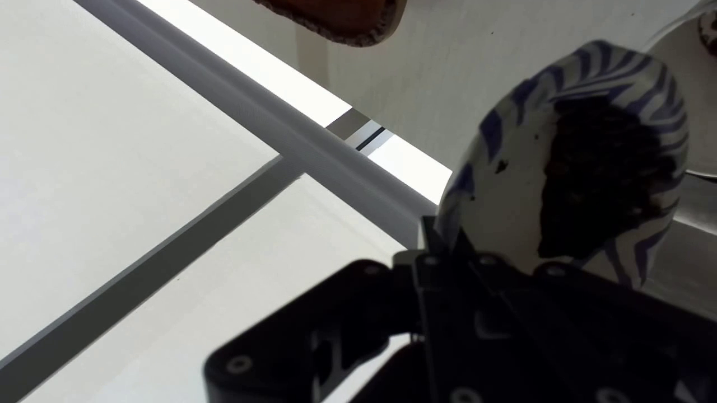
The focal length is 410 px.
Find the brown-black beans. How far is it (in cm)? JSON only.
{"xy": [604, 178], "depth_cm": 18.1}
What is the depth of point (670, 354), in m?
0.096
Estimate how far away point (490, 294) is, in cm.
10.9
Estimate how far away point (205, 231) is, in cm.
55.9
